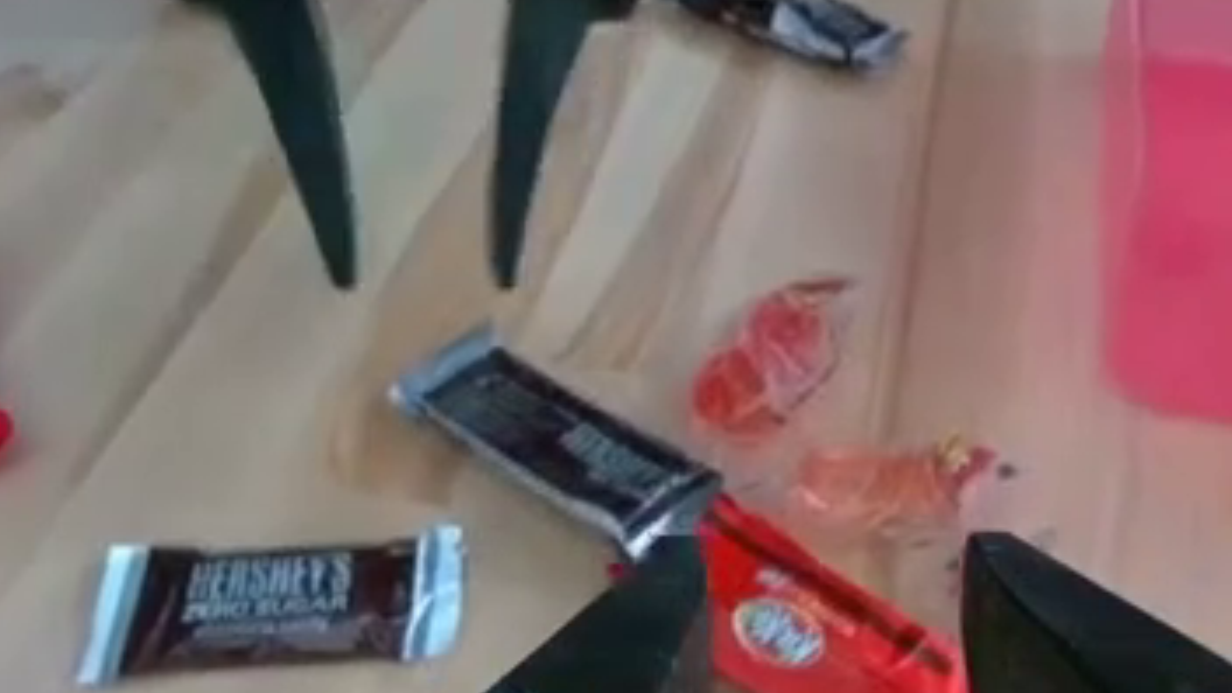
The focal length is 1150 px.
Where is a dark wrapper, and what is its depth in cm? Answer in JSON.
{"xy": [197, 607], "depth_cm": 24.0}
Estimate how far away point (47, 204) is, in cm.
33.2
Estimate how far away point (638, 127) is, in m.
0.36
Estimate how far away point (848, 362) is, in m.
0.30
